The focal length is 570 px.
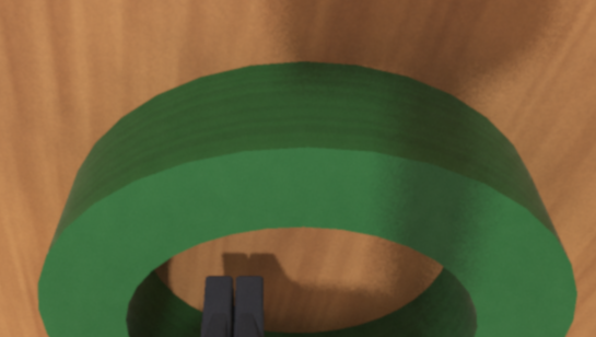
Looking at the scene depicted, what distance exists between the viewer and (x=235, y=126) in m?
0.094

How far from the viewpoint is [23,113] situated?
11.2cm

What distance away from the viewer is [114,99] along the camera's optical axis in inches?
4.35

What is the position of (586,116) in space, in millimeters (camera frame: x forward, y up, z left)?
(117, 10, -56)

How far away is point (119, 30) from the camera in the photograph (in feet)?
0.329

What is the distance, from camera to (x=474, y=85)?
111 millimetres

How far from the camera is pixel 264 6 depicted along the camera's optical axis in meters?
0.098

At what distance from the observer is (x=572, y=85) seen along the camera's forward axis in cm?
11.2

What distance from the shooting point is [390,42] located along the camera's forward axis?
10.4 cm

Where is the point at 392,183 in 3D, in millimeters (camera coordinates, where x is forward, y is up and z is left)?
(94, -2, -15)

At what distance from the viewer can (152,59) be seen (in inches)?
4.12

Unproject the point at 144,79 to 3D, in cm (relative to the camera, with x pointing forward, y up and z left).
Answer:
(10.8, 1.7, 2.9)
